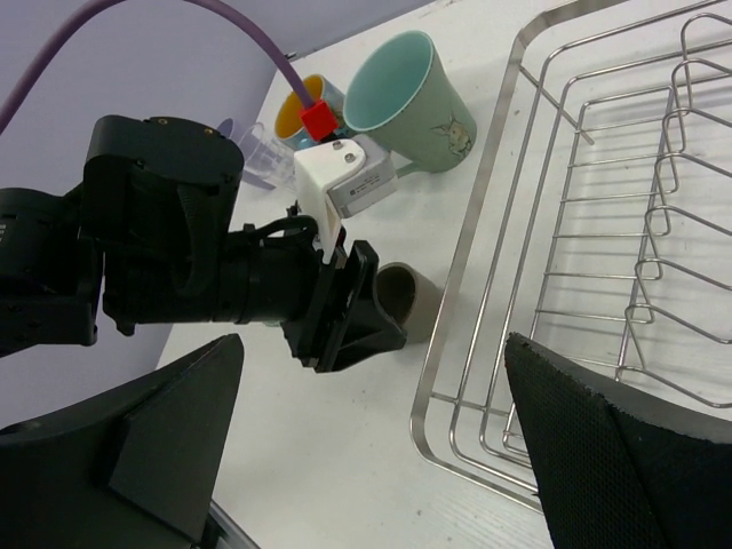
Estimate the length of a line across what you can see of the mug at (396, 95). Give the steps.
Actual size ~ 13.3 cm
Opposite edges: (373, 52), (437, 172)
Apparent size = sqrt((437 - 373)**2 + (172 - 52)**2) = 136 px
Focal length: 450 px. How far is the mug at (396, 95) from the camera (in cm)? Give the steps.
Depth = focal length * actual size / apparent size = 450 * 13.3 / 136 = 44.0 cm
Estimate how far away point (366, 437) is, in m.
0.42
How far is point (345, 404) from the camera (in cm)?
45.3
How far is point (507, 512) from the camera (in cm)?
31.6
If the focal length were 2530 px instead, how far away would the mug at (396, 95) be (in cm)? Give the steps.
Depth = focal length * actual size / apparent size = 2530 * 13.3 / 136 = 247.4 cm
